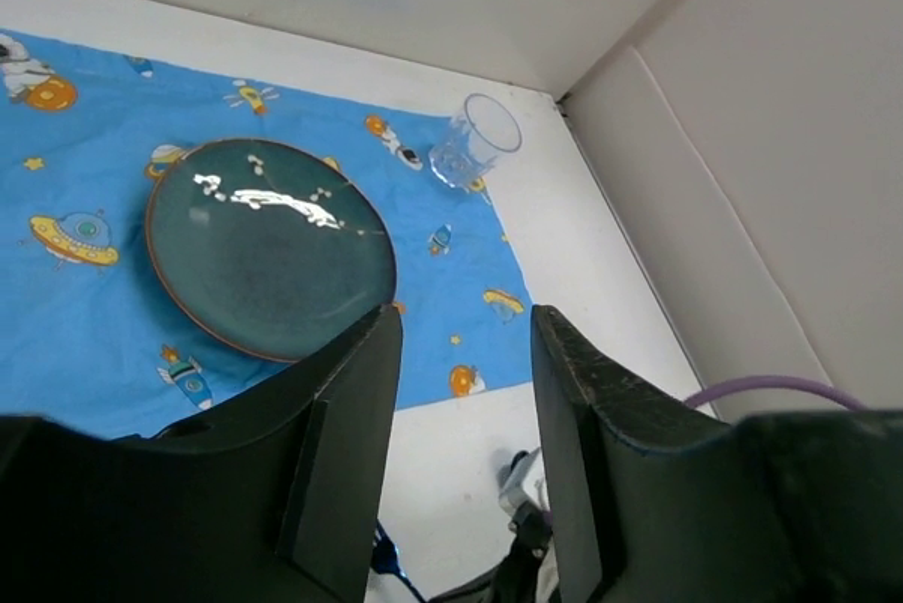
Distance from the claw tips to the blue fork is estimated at 37.3 cm.
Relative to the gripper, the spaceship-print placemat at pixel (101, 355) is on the left.
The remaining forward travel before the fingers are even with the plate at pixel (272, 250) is 23.9 cm.
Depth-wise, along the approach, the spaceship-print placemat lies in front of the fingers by 11.0 cm.
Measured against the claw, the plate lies left.
